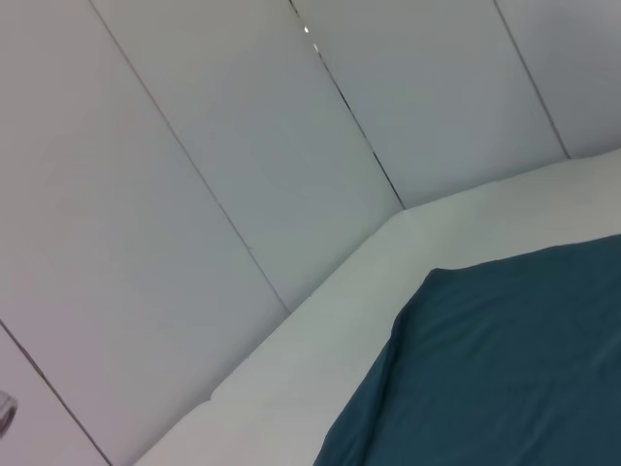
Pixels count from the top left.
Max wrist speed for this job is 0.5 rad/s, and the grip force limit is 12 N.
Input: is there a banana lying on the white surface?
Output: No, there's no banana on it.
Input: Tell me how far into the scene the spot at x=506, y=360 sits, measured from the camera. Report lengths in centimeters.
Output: 56.0
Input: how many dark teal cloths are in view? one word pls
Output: One
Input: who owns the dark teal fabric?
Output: Can't tell from a photo.
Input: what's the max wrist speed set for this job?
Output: The max wrist speed is 0.5 rad/s.
